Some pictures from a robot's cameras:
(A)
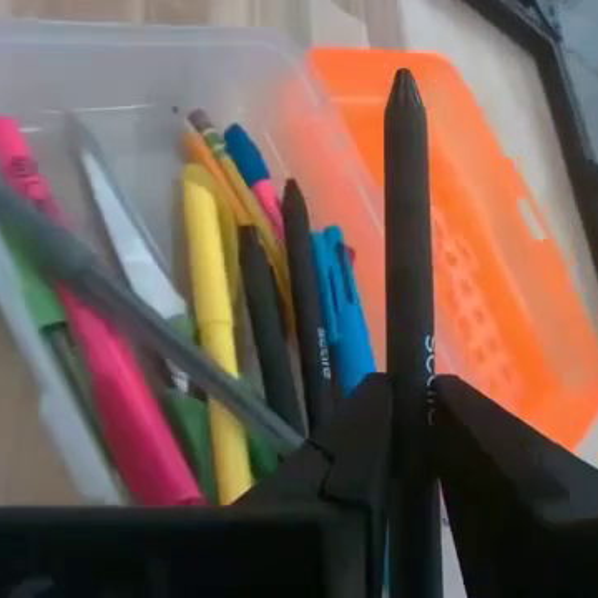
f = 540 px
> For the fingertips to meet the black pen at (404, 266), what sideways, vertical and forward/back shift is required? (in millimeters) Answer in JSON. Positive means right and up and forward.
{"right_mm": -2, "up_mm": 26, "forward_mm": 3}
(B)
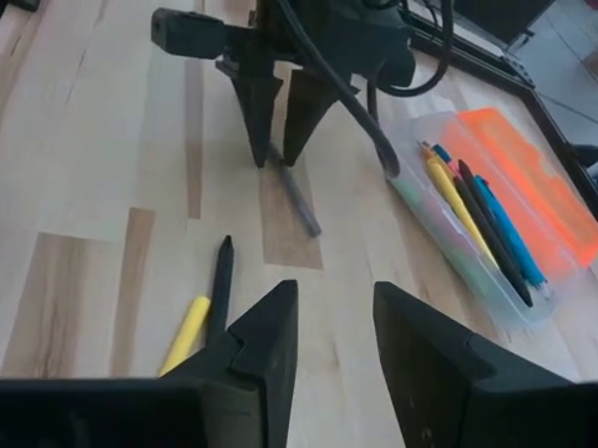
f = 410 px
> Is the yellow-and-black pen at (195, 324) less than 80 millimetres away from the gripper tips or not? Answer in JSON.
{"answer": false}
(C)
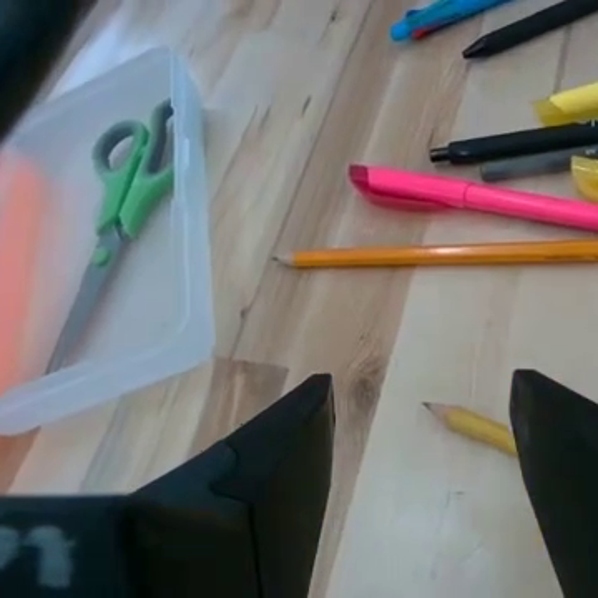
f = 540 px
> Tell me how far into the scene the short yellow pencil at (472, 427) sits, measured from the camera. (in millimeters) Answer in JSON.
{"answer_mm": 184}
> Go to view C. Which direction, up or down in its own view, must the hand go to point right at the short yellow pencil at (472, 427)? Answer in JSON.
{"answer": "down"}
